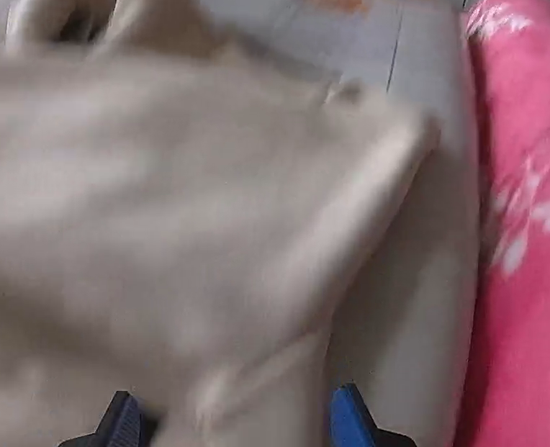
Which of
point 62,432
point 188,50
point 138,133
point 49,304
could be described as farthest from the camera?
point 188,50

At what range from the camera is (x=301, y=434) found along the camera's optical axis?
12.8 centimetres

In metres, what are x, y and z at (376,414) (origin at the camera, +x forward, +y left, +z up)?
(0.147, -0.038, -0.068)

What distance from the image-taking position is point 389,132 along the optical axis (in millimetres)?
241

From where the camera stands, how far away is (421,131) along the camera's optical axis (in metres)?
0.24

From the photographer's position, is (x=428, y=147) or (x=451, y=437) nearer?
(x=451, y=437)

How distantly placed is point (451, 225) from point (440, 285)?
0.04m

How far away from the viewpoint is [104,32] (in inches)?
12.03

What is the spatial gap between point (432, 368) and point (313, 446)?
0.06 m

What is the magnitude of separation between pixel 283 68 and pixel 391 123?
115 millimetres

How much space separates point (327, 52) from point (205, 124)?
17.2cm

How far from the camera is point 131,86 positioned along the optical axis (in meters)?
0.24

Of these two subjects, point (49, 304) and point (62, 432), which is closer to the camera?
point (62, 432)

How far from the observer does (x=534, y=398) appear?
15.7cm

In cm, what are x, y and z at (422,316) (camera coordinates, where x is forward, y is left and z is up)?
(17.9, -6.3, -3.8)

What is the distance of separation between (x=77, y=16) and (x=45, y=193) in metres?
0.19

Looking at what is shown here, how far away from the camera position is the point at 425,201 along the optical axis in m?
0.22

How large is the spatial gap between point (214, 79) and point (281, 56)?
4.19 inches

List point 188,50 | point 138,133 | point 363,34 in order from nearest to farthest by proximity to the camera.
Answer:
point 138,133 < point 188,50 < point 363,34

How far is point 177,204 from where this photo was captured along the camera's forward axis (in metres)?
0.19

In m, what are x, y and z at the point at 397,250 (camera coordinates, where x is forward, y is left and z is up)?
(0.198, -0.056, -0.011)

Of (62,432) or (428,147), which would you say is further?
(428,147)

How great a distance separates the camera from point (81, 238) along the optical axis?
17.1cm
